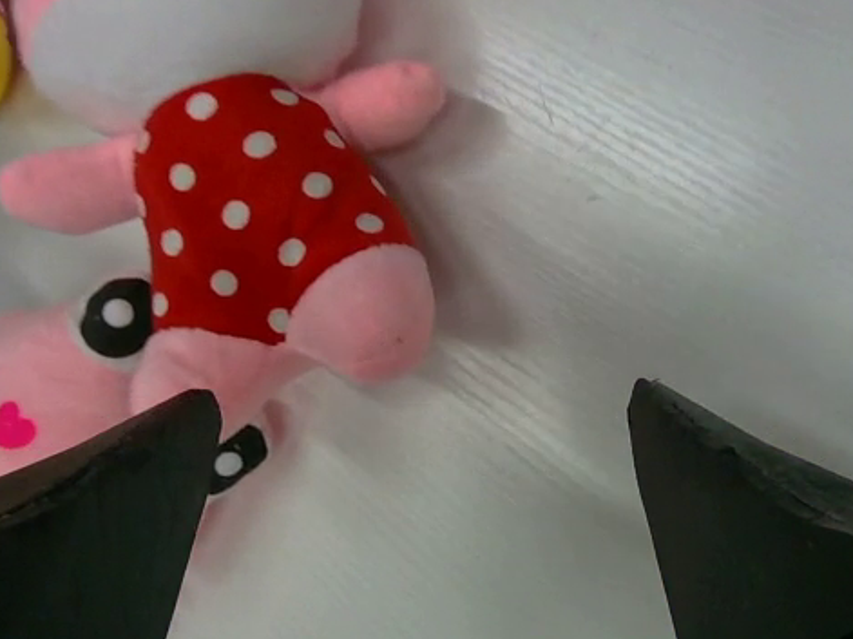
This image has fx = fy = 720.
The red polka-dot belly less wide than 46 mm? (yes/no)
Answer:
no
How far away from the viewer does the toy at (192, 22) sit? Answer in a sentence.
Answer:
It's about 192 mm away.
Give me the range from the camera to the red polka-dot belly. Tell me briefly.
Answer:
Depth: 196 mm.
